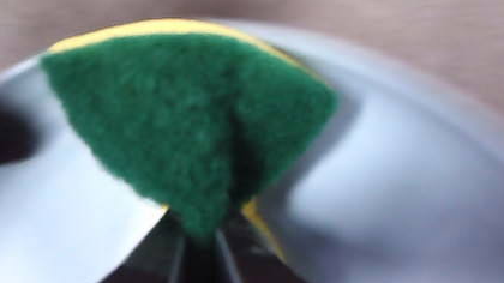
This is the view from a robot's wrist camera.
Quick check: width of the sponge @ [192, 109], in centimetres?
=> 6.1 cm
